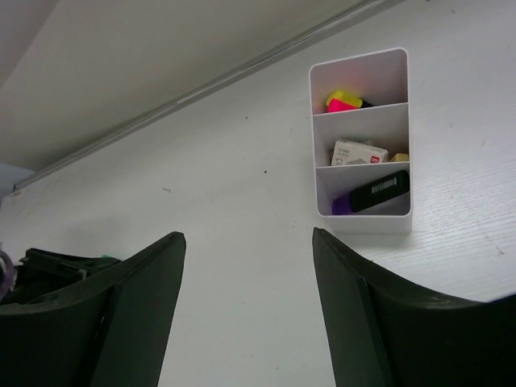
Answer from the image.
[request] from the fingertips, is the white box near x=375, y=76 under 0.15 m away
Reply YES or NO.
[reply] NO.
